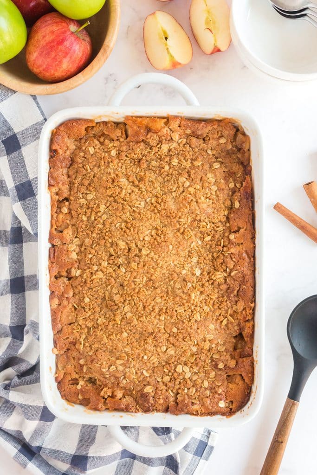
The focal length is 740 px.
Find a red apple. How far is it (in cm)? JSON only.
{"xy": [57, 48], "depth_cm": 79.8}
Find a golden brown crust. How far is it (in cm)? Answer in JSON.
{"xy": [153, 264], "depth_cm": 80.9}
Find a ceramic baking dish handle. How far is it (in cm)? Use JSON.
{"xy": [152, 80], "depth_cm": 79.8}
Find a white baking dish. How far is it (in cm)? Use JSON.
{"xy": [44, 290], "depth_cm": 79.8}
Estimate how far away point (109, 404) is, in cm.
81.3
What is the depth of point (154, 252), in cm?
80.8
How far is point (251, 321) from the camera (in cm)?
80.7
